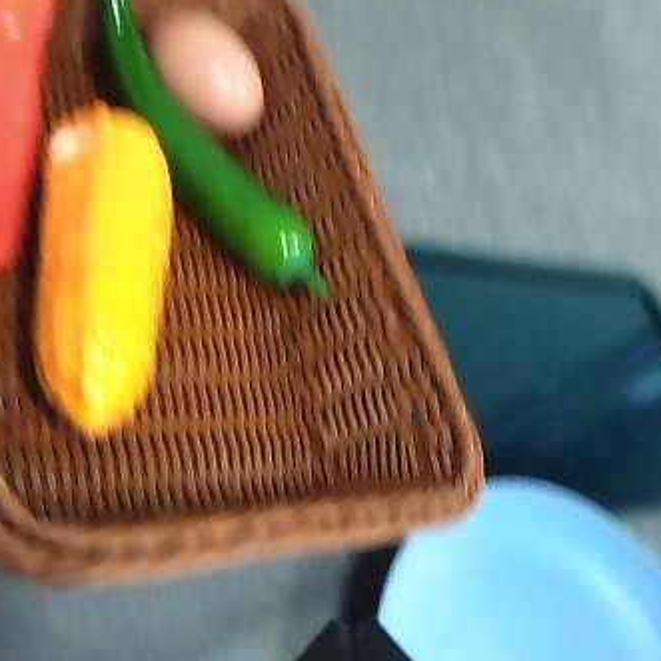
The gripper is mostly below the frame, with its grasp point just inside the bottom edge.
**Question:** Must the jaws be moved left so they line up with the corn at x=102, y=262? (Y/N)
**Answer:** Y.

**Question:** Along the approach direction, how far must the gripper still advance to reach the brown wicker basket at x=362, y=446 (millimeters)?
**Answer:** Around 241 millimeters.

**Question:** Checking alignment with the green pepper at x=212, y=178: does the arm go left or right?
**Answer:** Left.

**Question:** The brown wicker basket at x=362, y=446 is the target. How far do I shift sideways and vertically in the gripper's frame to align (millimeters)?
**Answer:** Right by 2 millimeters; down by 67 millimeters.

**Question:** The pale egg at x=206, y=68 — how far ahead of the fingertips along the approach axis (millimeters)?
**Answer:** Around 329 millimeters.

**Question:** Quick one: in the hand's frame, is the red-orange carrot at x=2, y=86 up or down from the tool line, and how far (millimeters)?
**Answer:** Up by 71 millimeters.

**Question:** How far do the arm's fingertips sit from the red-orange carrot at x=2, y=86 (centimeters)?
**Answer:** Around 29.1 centimeters.

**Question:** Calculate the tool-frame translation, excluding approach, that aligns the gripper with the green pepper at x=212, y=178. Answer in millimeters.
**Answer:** Left by 61 millimeters; up by 35 millimeters.

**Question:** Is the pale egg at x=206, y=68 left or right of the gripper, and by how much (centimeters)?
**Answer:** Left by 6.7 centimeters.

